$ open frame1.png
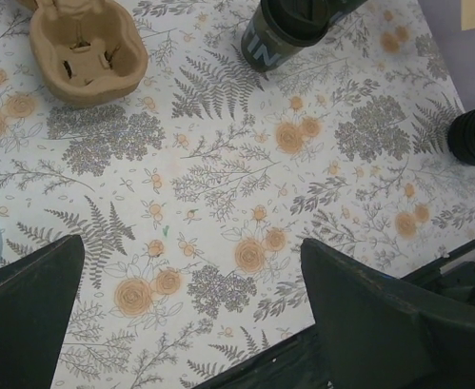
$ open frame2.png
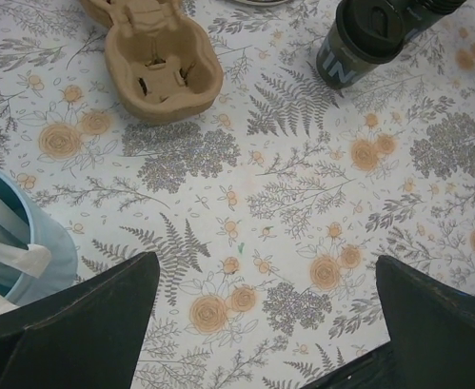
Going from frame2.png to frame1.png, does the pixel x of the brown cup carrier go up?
no
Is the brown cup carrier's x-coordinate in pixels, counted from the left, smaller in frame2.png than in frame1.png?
no
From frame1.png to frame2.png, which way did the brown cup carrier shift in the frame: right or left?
right
